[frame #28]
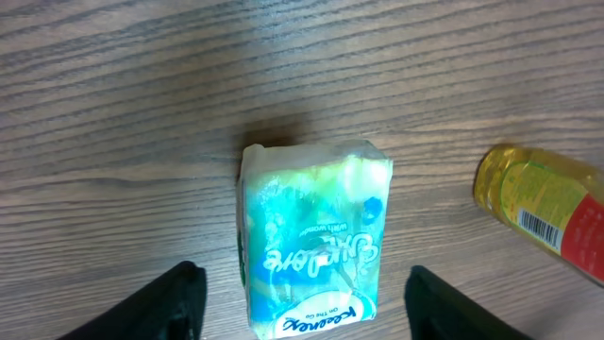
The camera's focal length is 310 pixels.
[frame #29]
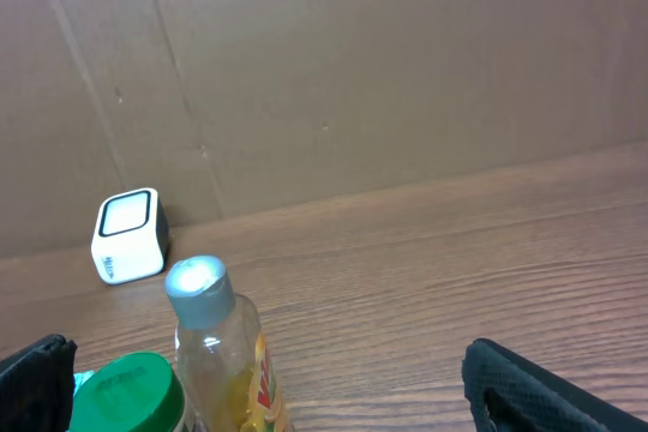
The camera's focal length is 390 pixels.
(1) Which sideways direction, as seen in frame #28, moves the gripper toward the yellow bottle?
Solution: Right.
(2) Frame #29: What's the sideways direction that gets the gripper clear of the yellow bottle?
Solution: Right.
